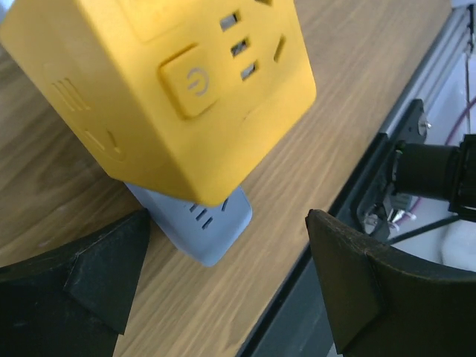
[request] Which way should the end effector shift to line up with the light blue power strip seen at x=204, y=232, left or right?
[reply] left
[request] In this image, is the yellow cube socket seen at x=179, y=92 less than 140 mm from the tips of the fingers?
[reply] yes
